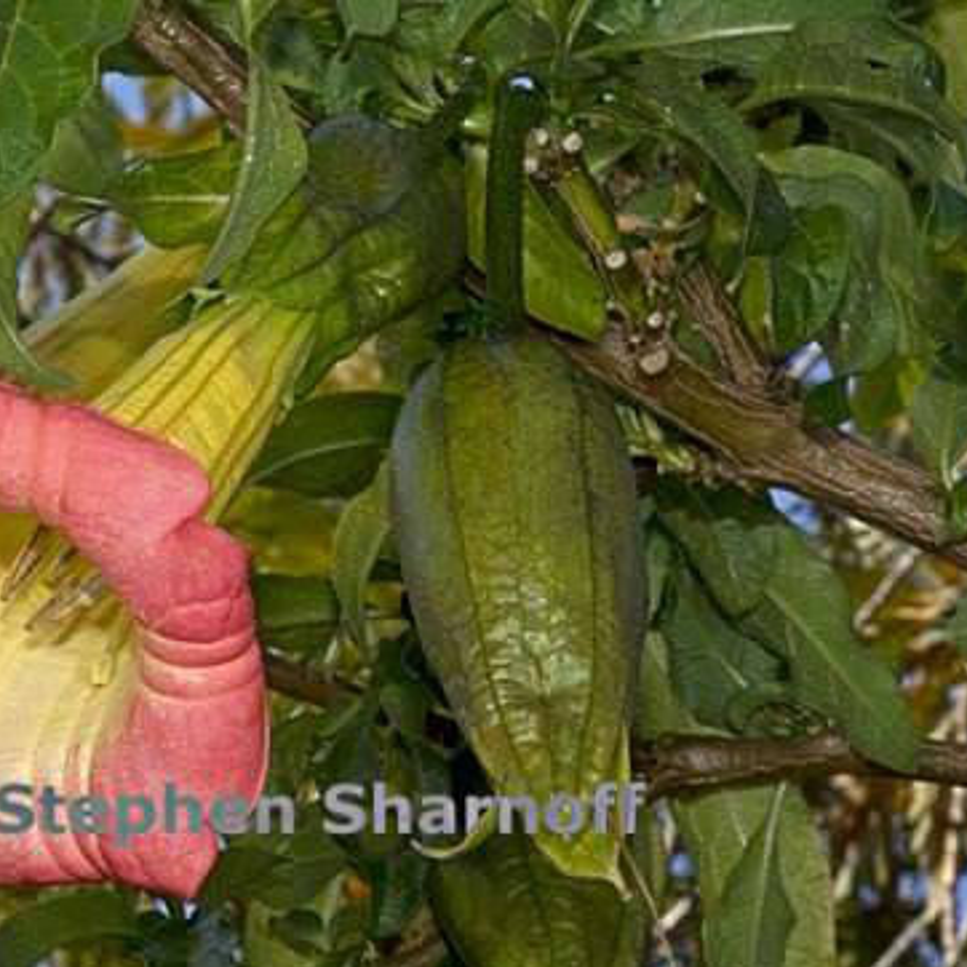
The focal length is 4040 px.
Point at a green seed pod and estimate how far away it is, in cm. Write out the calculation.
Position in the image: (524, 575)
Edge pixels: (482, 340), (578, 874)
Apparent size = √((578 − 482)² + (874 − 340)²) = 543 px
Actual size ≈ 9.9 cm
Distance = focal length × actual size / apparent size = 4040 × 9.9 / 543 = 73.7 cm
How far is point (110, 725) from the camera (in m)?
0.757
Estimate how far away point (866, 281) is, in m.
0.819
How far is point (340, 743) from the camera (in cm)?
86.6
